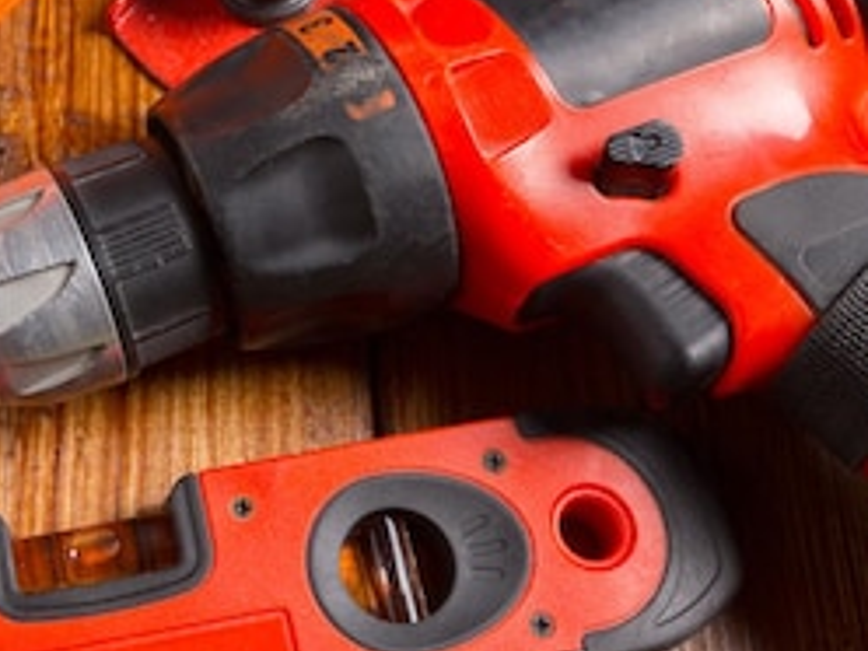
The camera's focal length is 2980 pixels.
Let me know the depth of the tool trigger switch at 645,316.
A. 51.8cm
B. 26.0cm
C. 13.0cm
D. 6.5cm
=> A
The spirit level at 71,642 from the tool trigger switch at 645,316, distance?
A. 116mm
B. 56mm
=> A
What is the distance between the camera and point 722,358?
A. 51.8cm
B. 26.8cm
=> A
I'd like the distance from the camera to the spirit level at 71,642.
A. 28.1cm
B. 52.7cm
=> B
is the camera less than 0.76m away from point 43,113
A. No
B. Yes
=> B
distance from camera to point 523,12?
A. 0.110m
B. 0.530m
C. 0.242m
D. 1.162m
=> B
